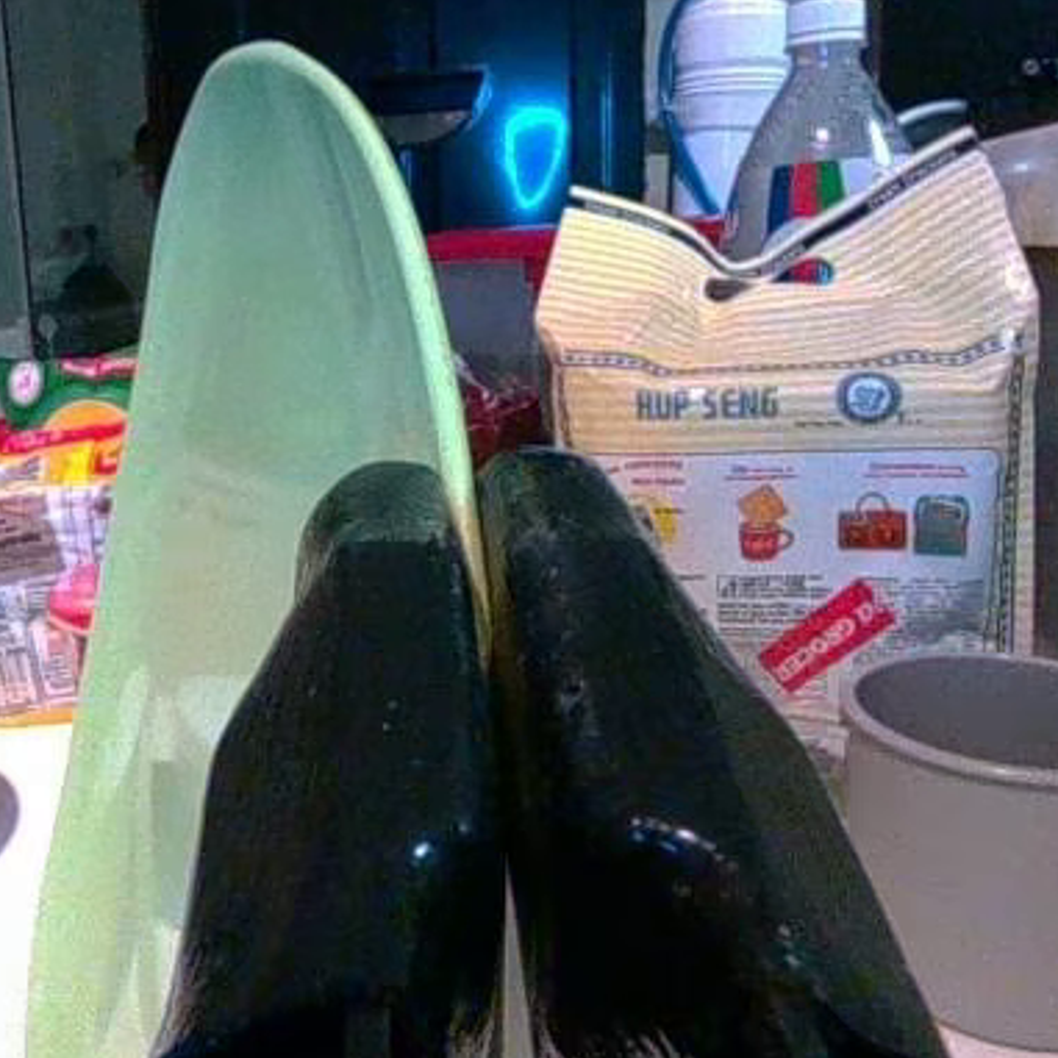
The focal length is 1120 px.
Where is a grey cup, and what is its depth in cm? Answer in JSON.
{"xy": [1009, 831], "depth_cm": 28.1}
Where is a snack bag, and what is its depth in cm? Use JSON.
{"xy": [787, 434], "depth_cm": 35.1}
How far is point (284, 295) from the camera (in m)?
0.18
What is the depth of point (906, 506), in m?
0.35
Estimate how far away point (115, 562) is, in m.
0.26
